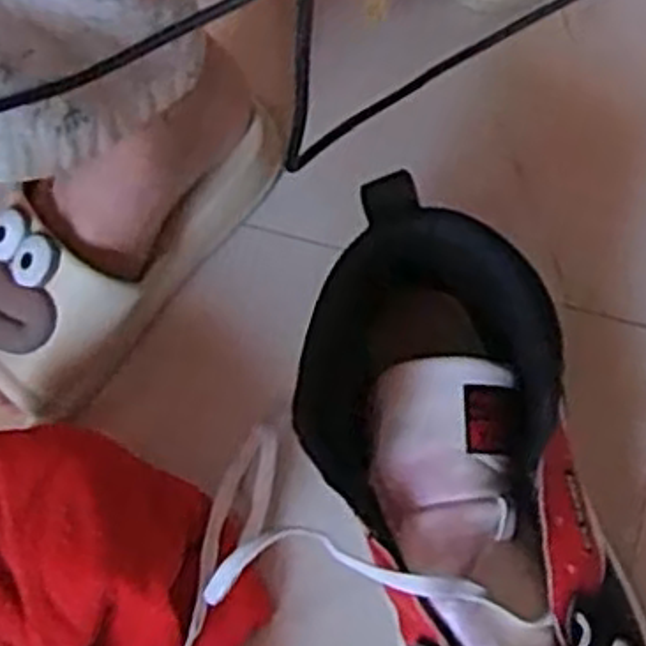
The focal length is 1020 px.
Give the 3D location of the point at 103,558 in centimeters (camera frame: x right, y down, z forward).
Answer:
(-9.1, 9.8, 42.5)

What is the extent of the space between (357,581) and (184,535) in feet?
0.308

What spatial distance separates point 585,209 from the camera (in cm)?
57.1

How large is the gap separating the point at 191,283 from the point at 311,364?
0.171m

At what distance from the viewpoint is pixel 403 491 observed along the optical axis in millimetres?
423

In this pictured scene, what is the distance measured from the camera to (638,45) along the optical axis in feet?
1.929

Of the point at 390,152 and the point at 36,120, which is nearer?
the point at 36,120

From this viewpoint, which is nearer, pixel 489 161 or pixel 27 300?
pixel 27 300

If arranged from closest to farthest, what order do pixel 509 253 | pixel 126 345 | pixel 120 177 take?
pixel 509 253 < pixel 120 177 < pixel 126 345

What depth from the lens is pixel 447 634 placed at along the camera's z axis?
40.4cm

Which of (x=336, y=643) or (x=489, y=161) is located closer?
(x=336, y=643)

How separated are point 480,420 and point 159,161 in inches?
7.68

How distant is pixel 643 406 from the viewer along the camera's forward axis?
528 mm

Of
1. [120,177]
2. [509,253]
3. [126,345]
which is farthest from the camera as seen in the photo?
[126,345]

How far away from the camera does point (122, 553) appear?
0.431 meters

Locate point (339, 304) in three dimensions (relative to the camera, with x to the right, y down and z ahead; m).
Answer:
(0.007, -0.008, 0.417)

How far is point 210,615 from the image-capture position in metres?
0.467

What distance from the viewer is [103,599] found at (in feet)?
1.387

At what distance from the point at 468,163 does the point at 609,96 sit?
9.0 cm

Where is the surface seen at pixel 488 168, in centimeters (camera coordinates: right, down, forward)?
(9.4, -8.7, 57.6)

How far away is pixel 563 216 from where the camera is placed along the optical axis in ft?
1.873

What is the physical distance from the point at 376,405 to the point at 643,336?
18.5cm

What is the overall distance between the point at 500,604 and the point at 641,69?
1.073 feet
